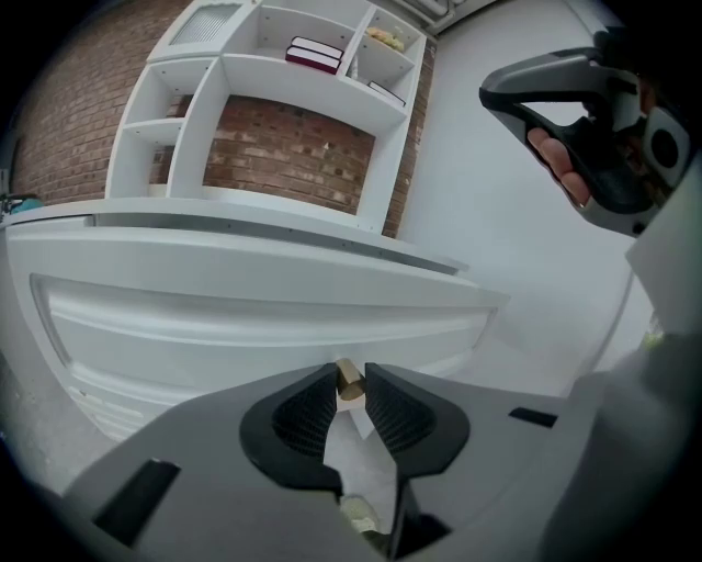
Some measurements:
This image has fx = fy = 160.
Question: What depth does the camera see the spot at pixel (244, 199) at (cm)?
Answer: 54.9 centimetres.

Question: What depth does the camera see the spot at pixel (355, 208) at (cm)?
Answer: 83.0 centimetres.

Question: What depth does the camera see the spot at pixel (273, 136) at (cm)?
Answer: 55.1 centimetres.

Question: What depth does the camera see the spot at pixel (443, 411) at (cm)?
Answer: 5.1 centimetres.

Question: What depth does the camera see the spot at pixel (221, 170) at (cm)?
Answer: 52.1 centimetres.

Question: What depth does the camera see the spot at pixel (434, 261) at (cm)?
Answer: 25.7 centimetres.

